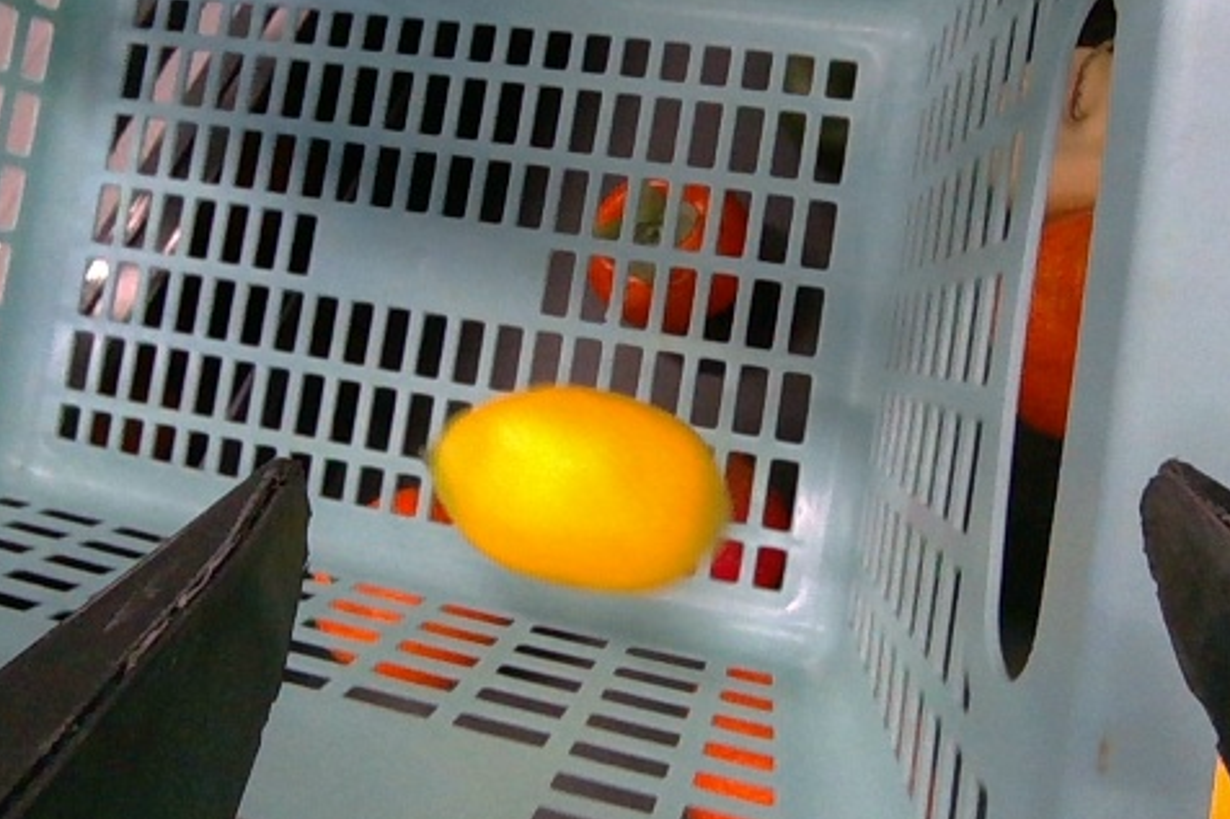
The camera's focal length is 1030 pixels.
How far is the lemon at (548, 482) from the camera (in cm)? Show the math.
Real size ≈ 8.8 cm
Endpoints: (433, 466), (727, 508)
Size in pixels = √((727 − 433)² + (508 − 466)²) = 297 px
Distance from the camera = focal length × real size ÷ size in pixels = 1030 × 8.8 ÷ 297 = 30.5 cm
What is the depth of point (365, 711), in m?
0.27
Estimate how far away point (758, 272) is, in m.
0.35
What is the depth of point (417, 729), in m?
0.27
